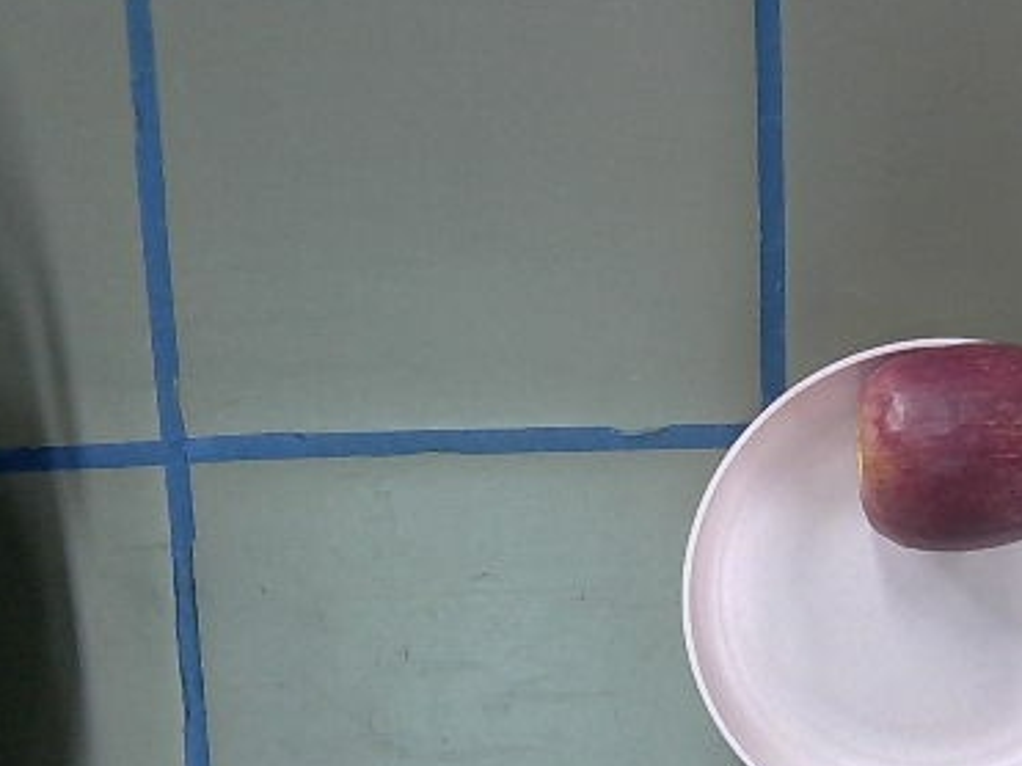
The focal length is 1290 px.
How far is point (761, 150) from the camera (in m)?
0.495
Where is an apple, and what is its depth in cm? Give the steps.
Location: (960, 422)
Opposite edges: (961, 345), (961, 549)
Apparent size = 549 - 345 = 204 px
Actual size ≈ 7.1 cm
Depth = focal length × actual size / apparent size = 1290 × 7.1 / 204 = 44.9 cm
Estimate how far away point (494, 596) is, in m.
0.522
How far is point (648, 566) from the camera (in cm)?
51.9
